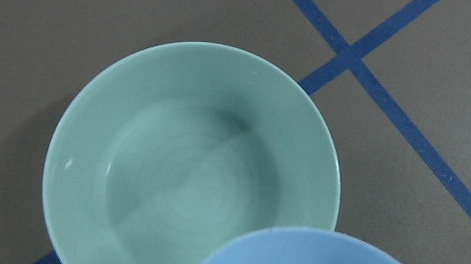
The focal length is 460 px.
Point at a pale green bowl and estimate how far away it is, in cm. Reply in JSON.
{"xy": [191, 146], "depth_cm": 23.3}
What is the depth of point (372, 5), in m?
0.278
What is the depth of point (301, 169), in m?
0.219
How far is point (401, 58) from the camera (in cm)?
27.1
